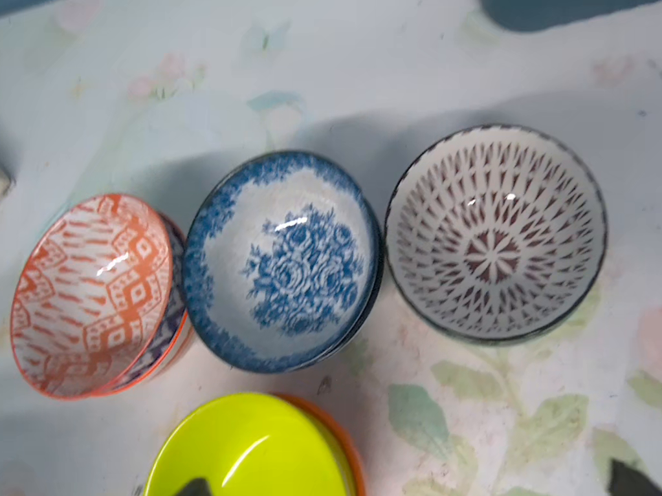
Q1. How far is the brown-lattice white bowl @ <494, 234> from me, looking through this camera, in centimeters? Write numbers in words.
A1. twenty-six centimetres

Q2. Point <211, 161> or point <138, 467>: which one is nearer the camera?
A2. point <138, 467>

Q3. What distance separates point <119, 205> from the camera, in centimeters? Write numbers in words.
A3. thirty-two centimetres

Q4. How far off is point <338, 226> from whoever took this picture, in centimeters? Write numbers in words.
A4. twenty-nine centimetres

